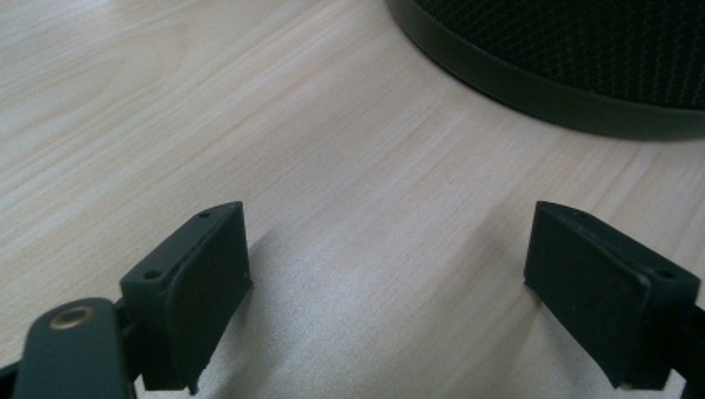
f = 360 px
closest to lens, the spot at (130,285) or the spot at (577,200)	spot at (130,285)
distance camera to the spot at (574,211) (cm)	8.5
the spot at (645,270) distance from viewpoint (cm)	6.2
